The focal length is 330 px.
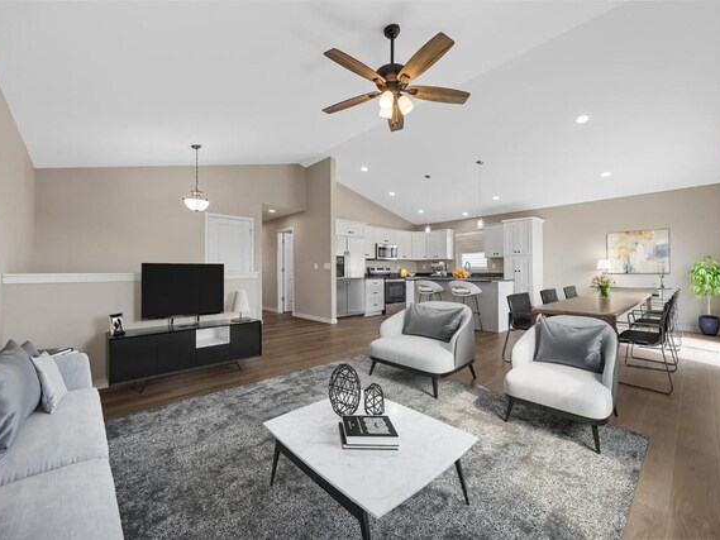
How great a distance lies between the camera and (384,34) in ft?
8.79

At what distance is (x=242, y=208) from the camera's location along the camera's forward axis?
242 inches

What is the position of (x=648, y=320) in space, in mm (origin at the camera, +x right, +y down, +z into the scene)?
(3484, 613, 3907)

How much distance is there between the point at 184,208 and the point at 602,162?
6909 mm

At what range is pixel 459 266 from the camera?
9.08m

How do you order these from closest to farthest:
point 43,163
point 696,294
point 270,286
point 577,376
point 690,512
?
point 690,512
point 577,376
point 43,163
point 696,294
point 270,286

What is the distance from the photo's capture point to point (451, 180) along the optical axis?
274 inches

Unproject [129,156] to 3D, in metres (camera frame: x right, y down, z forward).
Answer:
(-3.07, -1.52, 4.57)

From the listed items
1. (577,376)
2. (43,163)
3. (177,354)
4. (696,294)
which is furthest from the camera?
(696,294)

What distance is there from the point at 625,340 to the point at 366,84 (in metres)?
3.71

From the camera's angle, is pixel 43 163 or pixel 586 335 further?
pixel 43 163

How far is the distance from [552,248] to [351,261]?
453 cm

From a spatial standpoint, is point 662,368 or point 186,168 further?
point 186,168

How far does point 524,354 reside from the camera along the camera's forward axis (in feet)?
8.52

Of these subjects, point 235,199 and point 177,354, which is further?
point 235,199

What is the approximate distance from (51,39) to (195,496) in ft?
9.62

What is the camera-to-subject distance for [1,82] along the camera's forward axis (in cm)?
272

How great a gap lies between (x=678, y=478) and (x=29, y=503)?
2.95 m

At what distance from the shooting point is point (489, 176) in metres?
6.51

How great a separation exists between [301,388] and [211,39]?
292cm

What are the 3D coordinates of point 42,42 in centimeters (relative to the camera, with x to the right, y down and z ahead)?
(-207, -149, 225)

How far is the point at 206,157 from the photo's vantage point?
17.1 feet

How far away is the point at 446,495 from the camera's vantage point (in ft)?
5.49
